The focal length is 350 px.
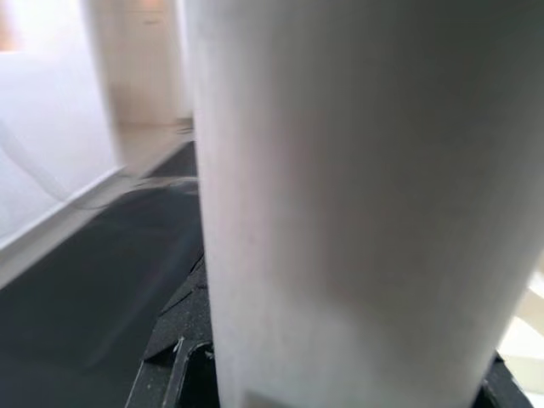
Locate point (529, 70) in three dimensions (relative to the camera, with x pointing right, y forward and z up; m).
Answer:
(0.030, 0.040, 0.015)

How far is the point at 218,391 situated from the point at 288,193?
0.043 meters

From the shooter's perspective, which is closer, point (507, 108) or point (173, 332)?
point (507, 108)

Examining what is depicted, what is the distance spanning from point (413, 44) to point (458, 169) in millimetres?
16

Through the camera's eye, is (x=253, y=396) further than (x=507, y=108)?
Yes

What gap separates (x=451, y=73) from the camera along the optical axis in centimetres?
3.9

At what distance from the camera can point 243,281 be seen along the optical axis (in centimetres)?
5.6

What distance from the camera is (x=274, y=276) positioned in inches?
2.09

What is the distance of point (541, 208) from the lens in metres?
0.047

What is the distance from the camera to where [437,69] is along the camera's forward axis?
3.9 cm

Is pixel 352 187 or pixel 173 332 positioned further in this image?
pixel 173 332

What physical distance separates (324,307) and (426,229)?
1.9 cm

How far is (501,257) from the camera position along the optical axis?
4.9cm

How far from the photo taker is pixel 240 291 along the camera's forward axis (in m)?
0.057

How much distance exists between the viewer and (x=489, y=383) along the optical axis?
0.062 m

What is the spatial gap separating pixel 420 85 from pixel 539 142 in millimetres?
18

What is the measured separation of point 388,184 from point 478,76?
0.053 ft

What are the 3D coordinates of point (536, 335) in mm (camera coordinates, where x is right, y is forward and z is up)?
(214, 277, -109)

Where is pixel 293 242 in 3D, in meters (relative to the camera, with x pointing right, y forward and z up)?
(0.003, 0.050, -0.006)

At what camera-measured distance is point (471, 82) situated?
0.131ft
